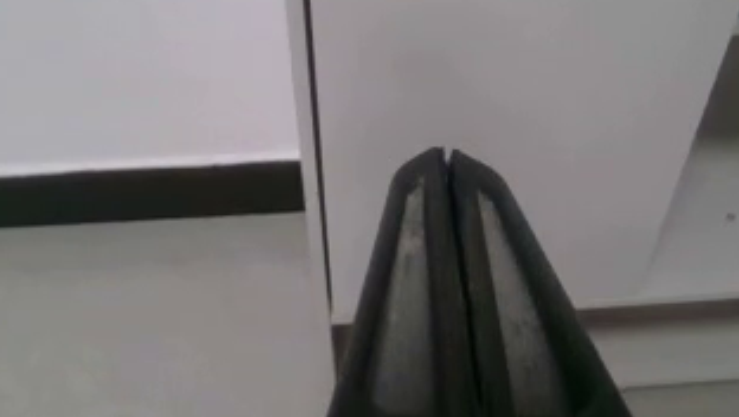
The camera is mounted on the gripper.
am i right that the spot at pixel [553, 22] is further from camera than the spot at pixel [1, 13]
Write 1 for yes and 0 for no. Answer: 0
I need the actual distance from the spot at pixel [553, 22] to the spot at pixel [607, 195], not the on-screen one. Reply in plain English. Answer: Straight line: 13.5 cm.
Compute the depth of the spot at pixel [607, 195] in camera coordinates. Reply in plain English. Answer: 47.3 cm or so.
What is the distance between the camera and the spot at pixel [126, 152]? Reply in plain English. Answer: Approximately 70.0 cm.
